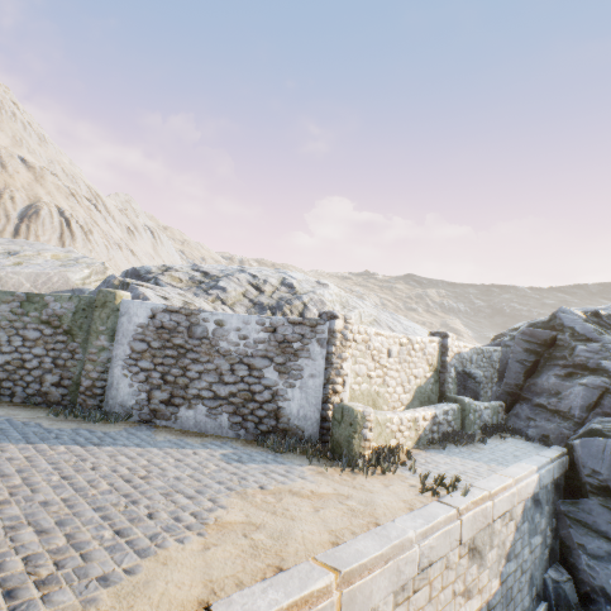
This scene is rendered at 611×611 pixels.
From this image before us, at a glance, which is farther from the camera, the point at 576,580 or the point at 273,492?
the point at 576,580

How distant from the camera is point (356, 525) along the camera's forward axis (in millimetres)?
6051

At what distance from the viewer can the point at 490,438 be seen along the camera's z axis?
1374 cm

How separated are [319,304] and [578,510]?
36.9ft

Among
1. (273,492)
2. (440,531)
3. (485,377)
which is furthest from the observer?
(485,377)

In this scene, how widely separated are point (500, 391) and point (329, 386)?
10039mm

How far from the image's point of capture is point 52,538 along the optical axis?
4.61 m

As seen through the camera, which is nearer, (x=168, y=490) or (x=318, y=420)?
(x=168, y=490)

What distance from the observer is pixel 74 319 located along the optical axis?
10.6 m

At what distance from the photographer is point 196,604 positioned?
155 inches

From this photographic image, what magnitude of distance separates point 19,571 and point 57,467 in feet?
9.62

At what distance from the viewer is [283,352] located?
988 cm

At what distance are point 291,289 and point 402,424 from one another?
35.8 ft

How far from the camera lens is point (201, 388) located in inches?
394

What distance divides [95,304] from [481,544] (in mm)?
9922

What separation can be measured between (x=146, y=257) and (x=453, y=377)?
2218 inches

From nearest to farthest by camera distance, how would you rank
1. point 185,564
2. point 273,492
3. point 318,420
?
point 185,564 < point 273,492 < point 318,420

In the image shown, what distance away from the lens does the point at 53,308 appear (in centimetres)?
1066

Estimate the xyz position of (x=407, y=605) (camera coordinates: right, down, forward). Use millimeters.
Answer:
(1295, 3842, 5675)

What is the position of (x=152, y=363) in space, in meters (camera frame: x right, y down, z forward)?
(-3.92, 1.47, 10.22)

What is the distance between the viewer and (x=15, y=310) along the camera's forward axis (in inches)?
425

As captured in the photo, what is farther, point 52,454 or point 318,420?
point 318,420

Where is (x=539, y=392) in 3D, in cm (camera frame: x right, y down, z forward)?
(825, 304, 1530)
